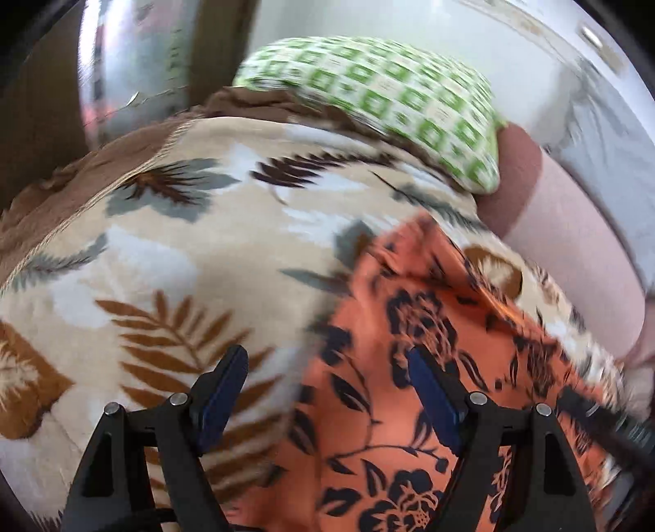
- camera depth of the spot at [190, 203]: 9 inches.
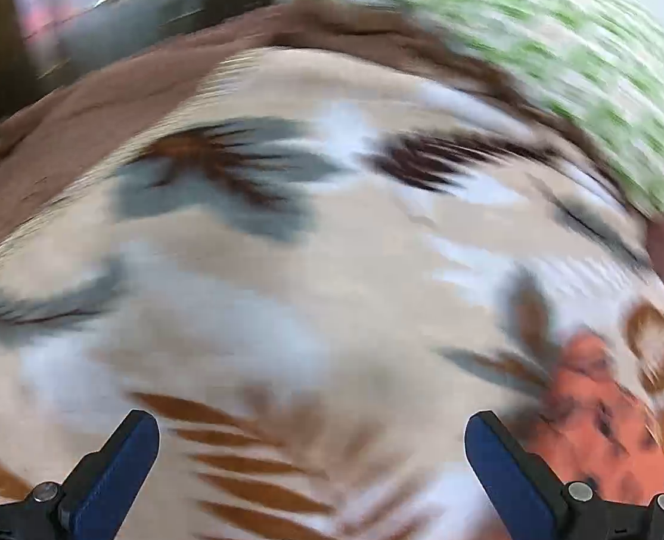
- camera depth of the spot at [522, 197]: 11 inches.
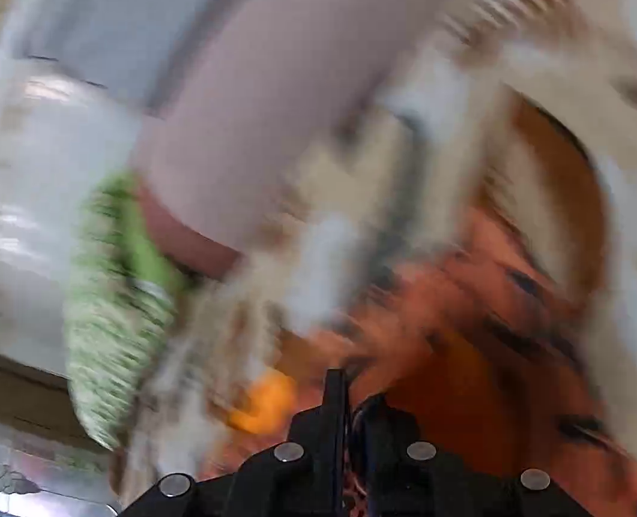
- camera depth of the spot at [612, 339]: 4 inches.
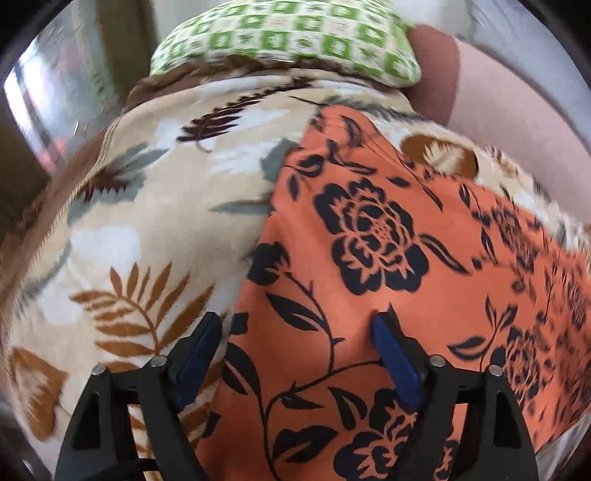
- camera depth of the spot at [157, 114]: 9 inches.
